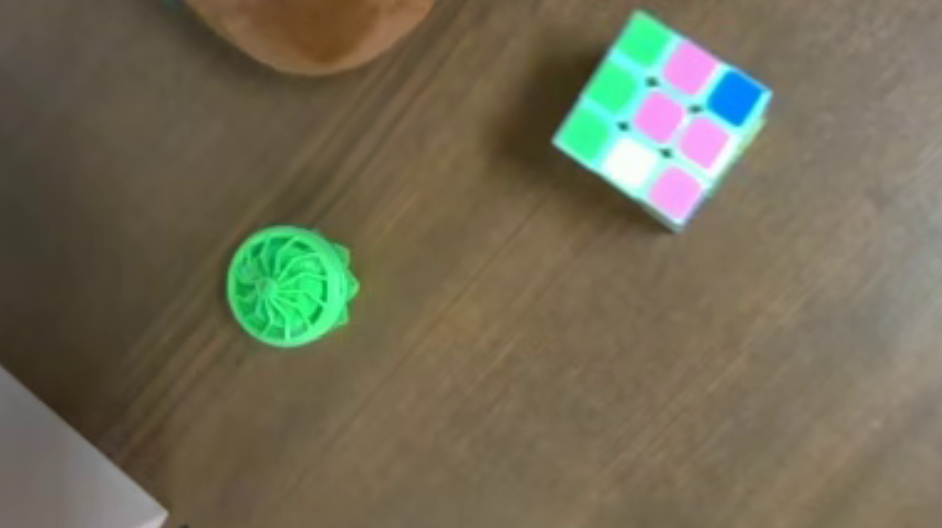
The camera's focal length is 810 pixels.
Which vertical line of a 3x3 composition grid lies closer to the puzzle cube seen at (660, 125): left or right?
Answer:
right
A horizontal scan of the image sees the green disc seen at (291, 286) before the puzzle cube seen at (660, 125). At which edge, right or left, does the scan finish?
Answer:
right
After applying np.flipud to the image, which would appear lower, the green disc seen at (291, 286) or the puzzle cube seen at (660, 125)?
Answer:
the puzzle cube
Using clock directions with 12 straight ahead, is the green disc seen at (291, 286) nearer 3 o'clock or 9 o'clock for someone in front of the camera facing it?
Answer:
3 o'clock
